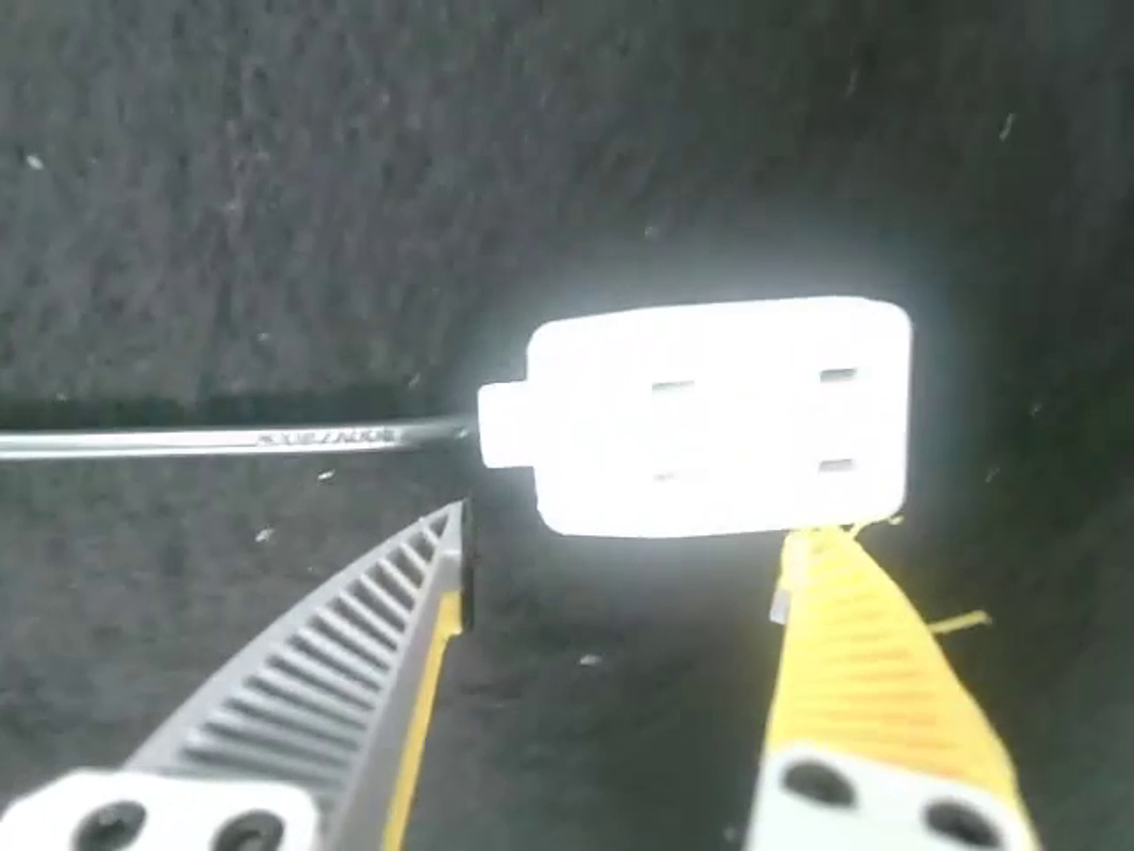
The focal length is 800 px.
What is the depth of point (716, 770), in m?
0.15
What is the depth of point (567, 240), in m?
0.13
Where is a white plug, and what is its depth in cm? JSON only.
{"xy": [746, 415], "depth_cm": 11.7}
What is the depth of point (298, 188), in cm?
12.3
